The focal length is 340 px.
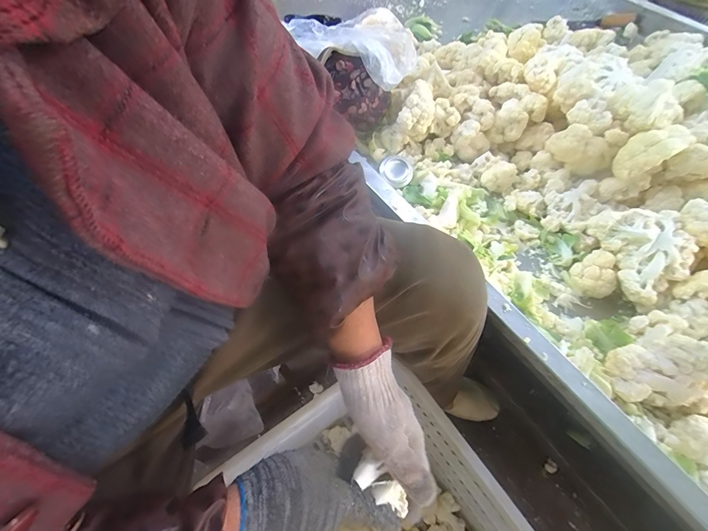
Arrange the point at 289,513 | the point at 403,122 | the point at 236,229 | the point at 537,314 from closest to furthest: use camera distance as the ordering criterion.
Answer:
the point at 236,229 → the point at 289,513 → the point at 537,314 → the point at 403,122

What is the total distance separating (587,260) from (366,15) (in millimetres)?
570

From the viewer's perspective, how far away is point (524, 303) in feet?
1.635

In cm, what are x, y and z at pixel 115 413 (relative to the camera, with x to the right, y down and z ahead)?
(-14.4, 9.0, 20.7)

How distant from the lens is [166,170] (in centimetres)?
17.0

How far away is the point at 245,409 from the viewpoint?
52.1 centimetres

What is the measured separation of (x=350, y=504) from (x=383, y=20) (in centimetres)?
74.4

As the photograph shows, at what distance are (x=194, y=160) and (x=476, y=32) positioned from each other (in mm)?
1079

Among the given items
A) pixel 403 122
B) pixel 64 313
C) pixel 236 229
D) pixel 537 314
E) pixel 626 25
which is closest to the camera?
pixel 64 313

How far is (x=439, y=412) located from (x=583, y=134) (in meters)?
0.528

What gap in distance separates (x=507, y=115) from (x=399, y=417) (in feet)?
1.992

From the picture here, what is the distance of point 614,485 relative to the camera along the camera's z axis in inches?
26.23

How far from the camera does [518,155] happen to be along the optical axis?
71.4cm

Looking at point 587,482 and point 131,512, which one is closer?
point 131,512

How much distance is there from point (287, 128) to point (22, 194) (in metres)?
0.170

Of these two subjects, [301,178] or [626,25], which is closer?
[301,178]

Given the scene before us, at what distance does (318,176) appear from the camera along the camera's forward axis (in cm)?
31.1

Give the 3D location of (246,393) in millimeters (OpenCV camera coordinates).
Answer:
(-163, 194, 520)

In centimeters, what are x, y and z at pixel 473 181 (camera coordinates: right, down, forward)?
(23.8, -16.8, 68.5)

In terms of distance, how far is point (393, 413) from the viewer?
1.079 ft

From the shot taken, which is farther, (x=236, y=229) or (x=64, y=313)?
(x=236, y=229)

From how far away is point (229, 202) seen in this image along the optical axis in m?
0.210

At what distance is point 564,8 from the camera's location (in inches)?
39.61
